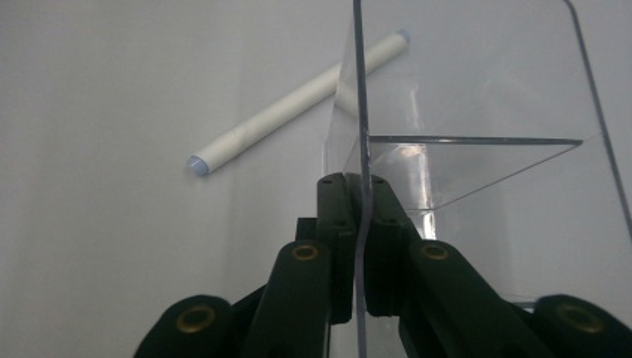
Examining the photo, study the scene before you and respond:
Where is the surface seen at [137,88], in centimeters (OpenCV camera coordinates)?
(-9.9, -5.0, 18.0)

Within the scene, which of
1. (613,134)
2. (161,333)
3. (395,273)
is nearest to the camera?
(161,333)

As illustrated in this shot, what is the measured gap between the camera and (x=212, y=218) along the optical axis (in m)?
0.168

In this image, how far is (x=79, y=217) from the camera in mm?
161

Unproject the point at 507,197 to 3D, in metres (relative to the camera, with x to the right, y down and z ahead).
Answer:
(0.112, 0.011, 0.187)

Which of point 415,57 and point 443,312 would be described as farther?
point 415,57

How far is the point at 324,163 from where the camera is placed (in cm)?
18.1

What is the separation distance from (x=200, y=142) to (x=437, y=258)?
145 millimetres

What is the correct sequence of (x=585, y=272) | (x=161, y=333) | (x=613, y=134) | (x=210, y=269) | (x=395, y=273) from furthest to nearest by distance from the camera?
(x=613, y=134) > (x=585, y=272) > (x=210, y=269) > (x=395, y=273) > (x=161, y=333)

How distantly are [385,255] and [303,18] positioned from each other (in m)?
0.175

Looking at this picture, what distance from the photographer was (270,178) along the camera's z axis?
17.6 centimetres

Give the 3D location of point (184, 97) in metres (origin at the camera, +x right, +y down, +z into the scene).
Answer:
(-0.074, -0.045, 0.182)

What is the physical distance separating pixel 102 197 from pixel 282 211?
3.63 inches

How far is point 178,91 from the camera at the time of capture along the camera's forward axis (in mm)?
182

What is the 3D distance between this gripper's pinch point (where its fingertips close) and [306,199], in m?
0.065

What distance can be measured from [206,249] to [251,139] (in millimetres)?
61

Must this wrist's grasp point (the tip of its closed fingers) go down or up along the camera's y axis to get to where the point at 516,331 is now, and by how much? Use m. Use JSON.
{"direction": "down", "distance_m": 0.017}

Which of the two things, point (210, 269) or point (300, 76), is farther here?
point (300, 76)

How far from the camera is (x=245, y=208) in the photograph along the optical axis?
171 mm

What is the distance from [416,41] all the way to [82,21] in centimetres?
20.0

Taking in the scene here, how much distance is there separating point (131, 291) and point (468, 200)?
0.601 ft

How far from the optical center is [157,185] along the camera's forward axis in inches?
6.64

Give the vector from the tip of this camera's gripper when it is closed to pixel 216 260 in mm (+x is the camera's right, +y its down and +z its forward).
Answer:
(-59, 35, 51)

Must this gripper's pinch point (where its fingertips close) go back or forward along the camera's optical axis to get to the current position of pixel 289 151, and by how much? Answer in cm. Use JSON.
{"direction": "forward", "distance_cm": 6.8}

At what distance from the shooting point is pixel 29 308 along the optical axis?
0.150m

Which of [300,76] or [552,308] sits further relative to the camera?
[300,76]

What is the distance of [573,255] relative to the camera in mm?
184
